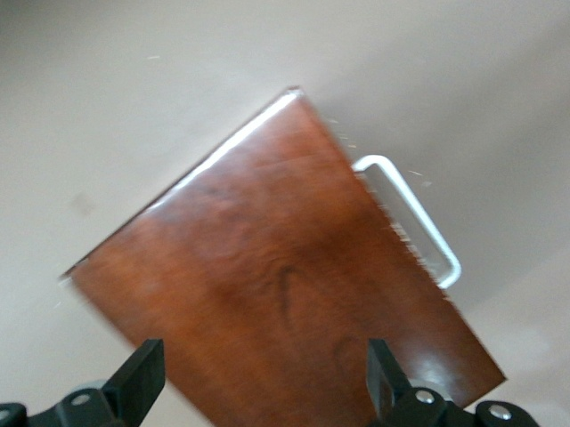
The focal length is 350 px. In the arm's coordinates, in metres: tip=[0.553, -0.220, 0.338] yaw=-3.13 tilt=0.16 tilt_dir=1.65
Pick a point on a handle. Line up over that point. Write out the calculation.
Handle: pixel (408, 222)
Where the gripper would land: (273, 251)
Offset right in the image ≈ 0.193 m
Offset up in the image ≈ -0.036 m, after correcting for the viewing angle (in raw pixels, the point is above the landing spot)
Image right, in the arm's axes = (cos(yaw), sin(yaw)) = (cos(-3.13), sin(-3.13)) = (-1.000, -0.012)
Image up, in the arm's axes = (-sin(yaw), cos(yaw)) = (0.012, -1.000)
Move = offset right × image right + offset up × image up = 0.193 × (-1.000, -0.012) + (-0.036) × (0.012, -1.000) = (-0.193, 0.034) m
New position = tip + move = (0.553, -0.220) + (-0.193, 0.034) = (0.360, -0.186) m
Distance to move = √((-0.193)² + 0.034²) = 0.196 m
Lined up before the move (within 0.02 m)? 0.196 ≥ 0.02, so no
